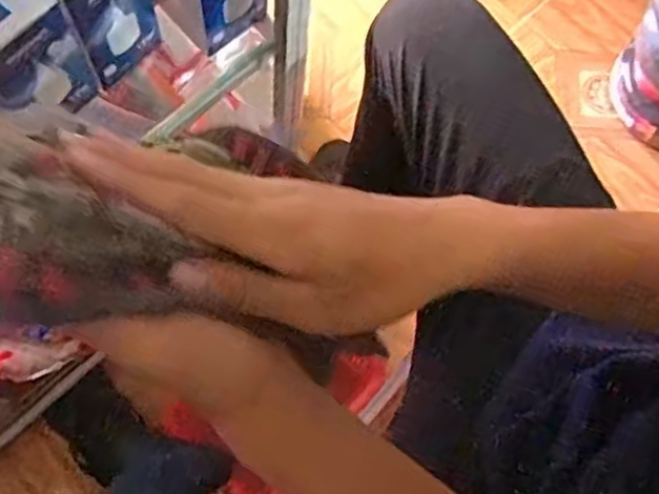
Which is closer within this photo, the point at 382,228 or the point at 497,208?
the point at 382,228

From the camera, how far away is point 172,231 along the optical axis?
0.284 m

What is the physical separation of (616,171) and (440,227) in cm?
100.4

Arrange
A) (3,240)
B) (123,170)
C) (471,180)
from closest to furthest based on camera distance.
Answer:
(3,240) → (123,170) → (471,180)

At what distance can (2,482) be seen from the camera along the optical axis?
952 millimetres

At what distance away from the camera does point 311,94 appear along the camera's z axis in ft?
3.952

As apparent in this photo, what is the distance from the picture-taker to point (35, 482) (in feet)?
3.173

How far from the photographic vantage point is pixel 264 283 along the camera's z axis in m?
0.305

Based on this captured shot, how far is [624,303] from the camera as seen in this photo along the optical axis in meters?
0.439

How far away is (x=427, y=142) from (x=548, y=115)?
0.113 metres

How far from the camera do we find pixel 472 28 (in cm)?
67.8

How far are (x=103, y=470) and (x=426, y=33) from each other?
74.4 centimetres

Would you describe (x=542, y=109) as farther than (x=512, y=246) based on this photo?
Yes

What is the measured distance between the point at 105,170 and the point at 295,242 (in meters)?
0.083

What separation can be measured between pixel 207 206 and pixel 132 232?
0.114 ft

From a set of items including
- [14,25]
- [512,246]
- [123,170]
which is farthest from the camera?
[14,25]

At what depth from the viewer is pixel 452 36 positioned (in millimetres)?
663

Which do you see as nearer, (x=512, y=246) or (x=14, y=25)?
(x=512, y=246)

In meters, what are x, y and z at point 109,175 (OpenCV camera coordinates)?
(-0.089, -0.029, 0.280)

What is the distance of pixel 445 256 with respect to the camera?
1.107ft

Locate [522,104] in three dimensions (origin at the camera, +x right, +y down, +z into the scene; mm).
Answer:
(174, -130, 646)

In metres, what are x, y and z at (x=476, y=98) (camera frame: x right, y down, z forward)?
(0.131, -0.134, 0.637)

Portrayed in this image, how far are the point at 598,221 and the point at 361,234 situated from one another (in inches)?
5.89
